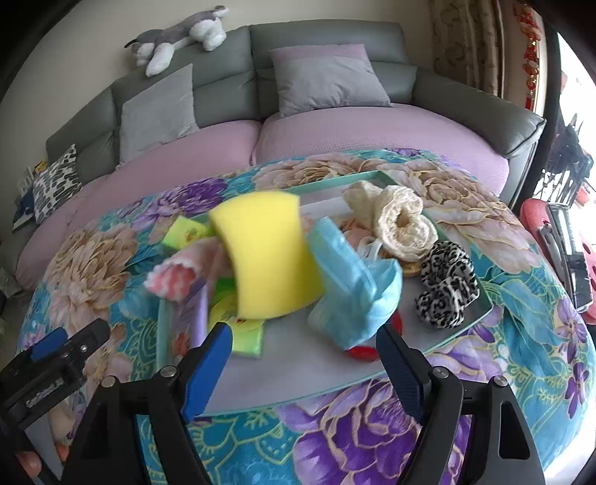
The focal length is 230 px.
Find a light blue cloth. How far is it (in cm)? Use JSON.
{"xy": [354, 287], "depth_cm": 14.2}
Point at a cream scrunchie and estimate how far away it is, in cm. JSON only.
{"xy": [402, 224], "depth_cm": 20.2}
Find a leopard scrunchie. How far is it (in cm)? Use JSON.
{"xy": [447, 287], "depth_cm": 14.9}
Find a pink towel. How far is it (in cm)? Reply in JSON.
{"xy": [179, 276], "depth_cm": 19.6}
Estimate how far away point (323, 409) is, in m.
0.151
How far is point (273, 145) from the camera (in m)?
0.512
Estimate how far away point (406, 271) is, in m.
0.200
